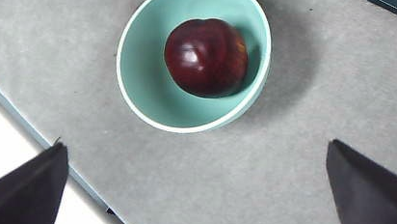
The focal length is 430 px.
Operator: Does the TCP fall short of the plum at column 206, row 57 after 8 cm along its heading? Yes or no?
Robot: Yes.
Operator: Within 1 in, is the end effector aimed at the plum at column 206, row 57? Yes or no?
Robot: No.
